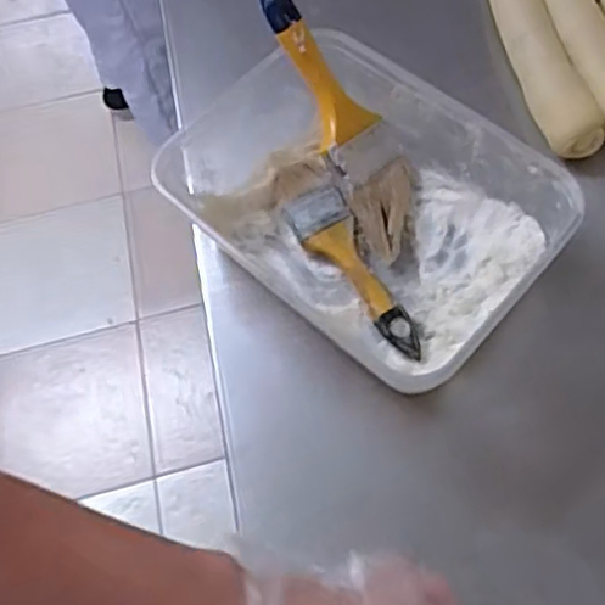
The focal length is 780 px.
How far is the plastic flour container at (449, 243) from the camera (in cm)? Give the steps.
Endpoints: (234, 82), (513, 307)
Actual span ≈ 26.0 cm
Span in pixels = √((513 - 234)² + (307 - 82)²) = 358 px
Depth = focal length · actual span / span in pixels = 780 · 26.0 / 358 = 56.6 cm
